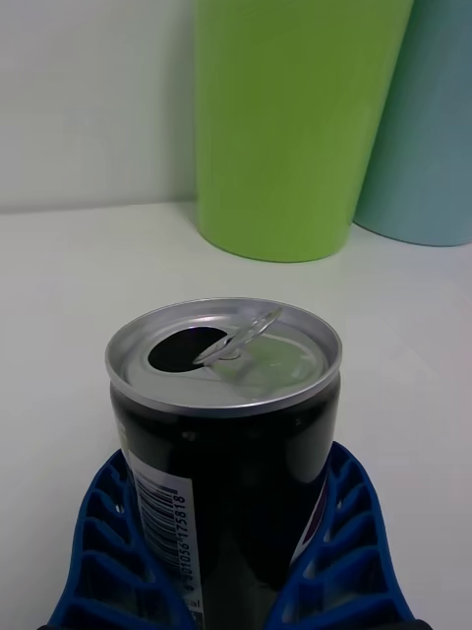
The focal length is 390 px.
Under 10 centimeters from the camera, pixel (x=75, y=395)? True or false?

false

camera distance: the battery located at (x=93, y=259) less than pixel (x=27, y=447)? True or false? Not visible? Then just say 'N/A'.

N/A

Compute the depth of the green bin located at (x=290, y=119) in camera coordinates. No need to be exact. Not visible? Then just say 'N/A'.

approximately 27 centimeters

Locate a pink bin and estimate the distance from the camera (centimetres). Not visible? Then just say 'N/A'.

N/A

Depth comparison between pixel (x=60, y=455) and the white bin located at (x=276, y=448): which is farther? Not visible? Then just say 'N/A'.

N/A

